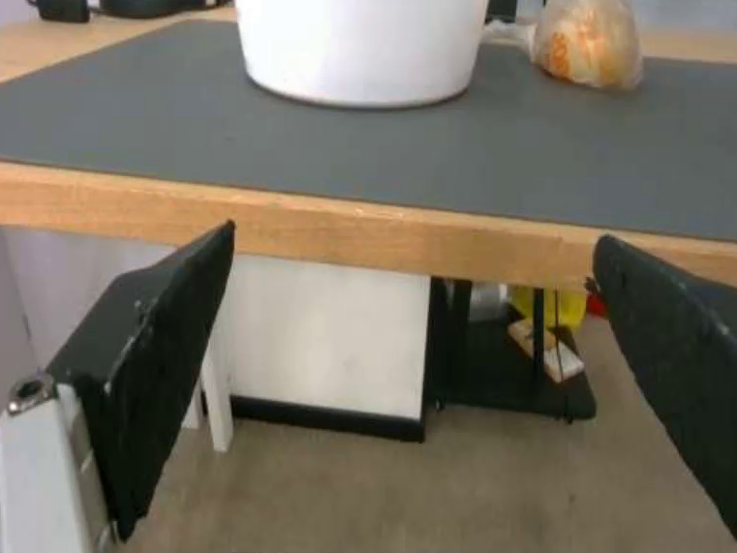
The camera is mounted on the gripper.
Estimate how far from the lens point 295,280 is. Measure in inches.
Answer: 42.9 in.
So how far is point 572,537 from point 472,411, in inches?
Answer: 13.1 in.
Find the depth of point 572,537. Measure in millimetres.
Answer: 1016 mm.
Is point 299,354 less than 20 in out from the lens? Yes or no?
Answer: No.
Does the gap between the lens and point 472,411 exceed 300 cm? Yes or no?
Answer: No.
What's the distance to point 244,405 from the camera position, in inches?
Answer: 48.0 in.
